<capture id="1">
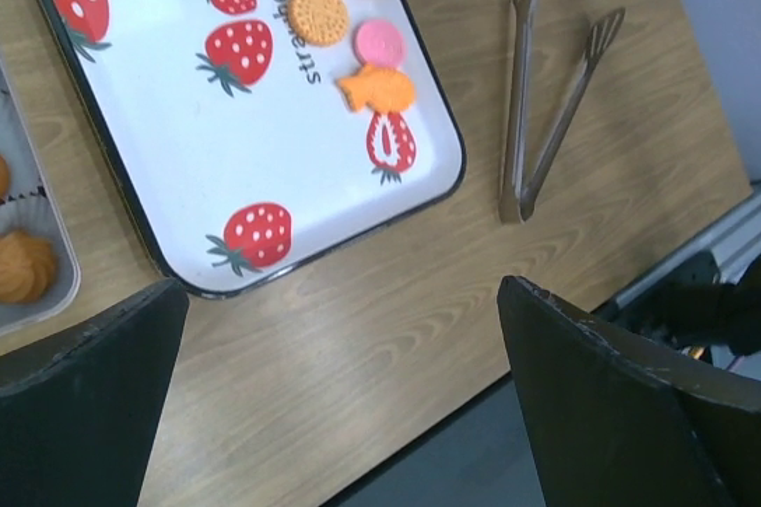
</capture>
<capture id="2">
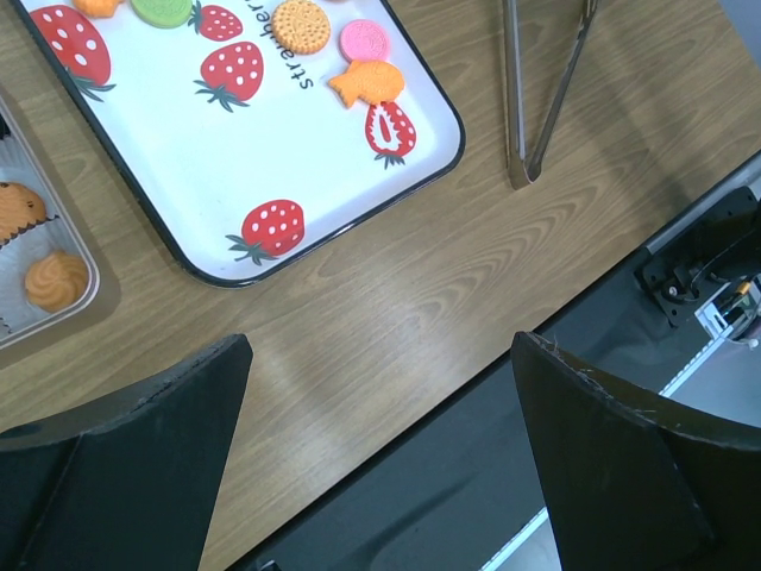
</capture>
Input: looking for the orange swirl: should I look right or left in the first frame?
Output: left
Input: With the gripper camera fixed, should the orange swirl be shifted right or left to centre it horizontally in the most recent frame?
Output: right
